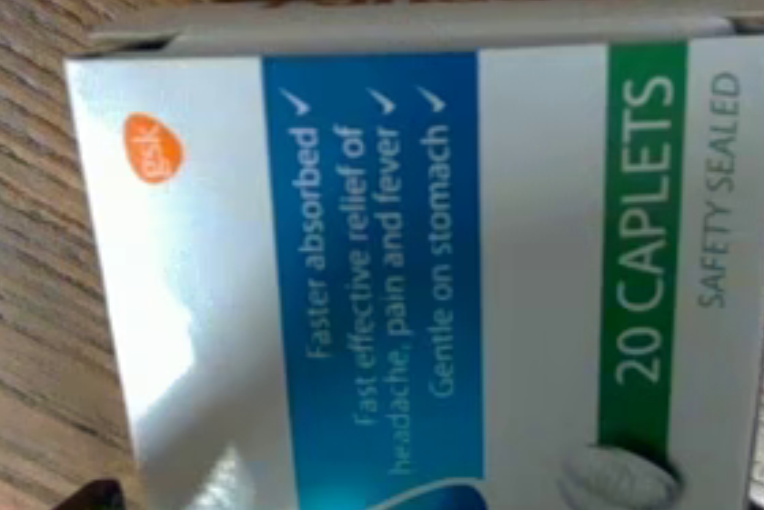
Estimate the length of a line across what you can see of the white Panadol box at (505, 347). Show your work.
Physical size ≈ 4.8 cm
Edges: (119, 356), (763, 342)
Apparent size = √((763 − 119)² + (356 − 342)²) = 644 px
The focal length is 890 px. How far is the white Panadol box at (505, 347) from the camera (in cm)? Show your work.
Depth = focal length × physical size / apparent size = 890 × 4.8 / 644 = 6.6 cm
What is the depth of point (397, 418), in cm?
6.7
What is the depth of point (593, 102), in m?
0.058
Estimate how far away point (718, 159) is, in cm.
5.9
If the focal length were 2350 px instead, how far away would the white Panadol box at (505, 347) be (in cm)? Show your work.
Depth = focal length × physical size / apparent size = 2350 × 4.8 / 644 = 17.5 cm
